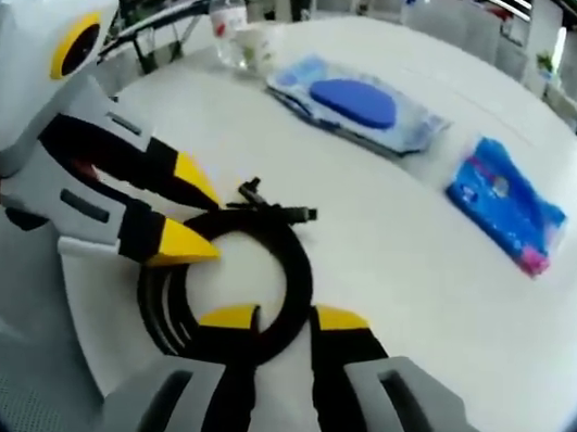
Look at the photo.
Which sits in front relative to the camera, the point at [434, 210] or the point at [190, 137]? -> point at [434, 210]
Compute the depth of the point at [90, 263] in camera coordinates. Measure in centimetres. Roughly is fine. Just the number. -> 14
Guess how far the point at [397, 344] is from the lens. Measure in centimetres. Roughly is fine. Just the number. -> 11
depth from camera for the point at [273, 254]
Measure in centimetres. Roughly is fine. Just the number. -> 15
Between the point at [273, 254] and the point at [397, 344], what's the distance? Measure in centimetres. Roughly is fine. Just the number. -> 10
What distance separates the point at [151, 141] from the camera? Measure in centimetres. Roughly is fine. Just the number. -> 12
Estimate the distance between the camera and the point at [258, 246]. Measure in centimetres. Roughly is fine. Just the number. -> 15
